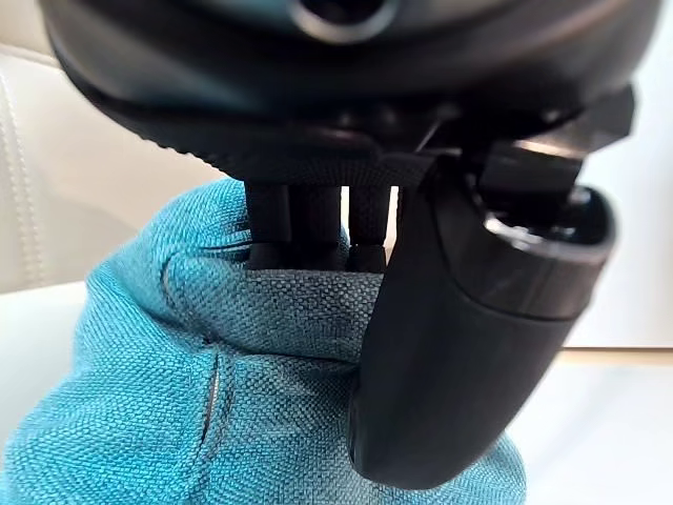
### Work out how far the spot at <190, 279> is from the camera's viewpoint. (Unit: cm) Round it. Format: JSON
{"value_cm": 8}

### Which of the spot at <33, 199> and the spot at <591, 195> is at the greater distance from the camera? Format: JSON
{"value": "spot at <33, 199>"}

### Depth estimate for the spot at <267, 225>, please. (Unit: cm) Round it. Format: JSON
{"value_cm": 9}

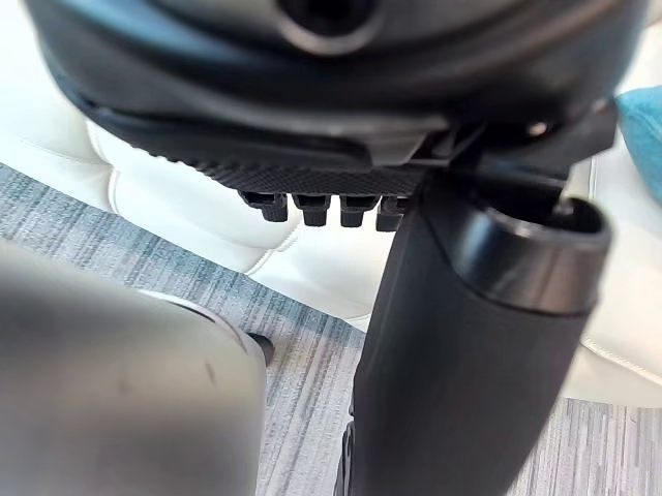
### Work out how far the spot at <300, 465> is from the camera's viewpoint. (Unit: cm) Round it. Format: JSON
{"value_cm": 59}

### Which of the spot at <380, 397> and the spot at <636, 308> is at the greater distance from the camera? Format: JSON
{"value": "spot at <636, 308>"}

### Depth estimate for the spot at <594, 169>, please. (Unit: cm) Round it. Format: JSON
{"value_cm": 45}

